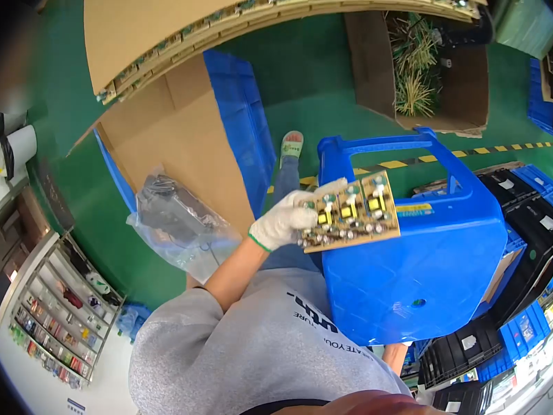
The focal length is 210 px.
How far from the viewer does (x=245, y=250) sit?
0.333 meters

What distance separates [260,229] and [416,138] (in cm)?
44.4

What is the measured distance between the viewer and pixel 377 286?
26.1cm

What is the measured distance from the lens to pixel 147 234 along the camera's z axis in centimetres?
56.6

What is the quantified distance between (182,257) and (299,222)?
494mm

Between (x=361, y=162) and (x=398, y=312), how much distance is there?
0.847m

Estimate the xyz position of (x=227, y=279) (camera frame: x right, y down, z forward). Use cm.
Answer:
(-8.2, 11.8, 33.0)

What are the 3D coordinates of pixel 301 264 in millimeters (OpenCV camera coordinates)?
(58, 134, 493)

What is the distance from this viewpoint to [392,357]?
1.037ft

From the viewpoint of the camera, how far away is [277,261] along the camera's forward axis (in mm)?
495

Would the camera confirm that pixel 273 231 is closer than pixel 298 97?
Yes

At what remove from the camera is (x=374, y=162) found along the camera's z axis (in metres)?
0.974

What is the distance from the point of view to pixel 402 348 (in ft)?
1.048

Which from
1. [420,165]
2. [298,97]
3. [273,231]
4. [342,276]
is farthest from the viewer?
[420,165]

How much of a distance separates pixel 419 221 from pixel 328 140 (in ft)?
1.435

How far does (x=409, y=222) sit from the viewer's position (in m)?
0.226

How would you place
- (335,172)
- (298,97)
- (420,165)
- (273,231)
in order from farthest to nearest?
(420,165) > (298,97) > (335,172) > (273,231)

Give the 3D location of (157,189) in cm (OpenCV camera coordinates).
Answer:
(-32.1, -4.9, 51.2)

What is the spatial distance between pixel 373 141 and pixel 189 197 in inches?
19.37

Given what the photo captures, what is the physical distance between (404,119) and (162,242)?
0.897 meters

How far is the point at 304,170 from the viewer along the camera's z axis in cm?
96.0

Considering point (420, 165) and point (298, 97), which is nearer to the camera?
point (298, 97)
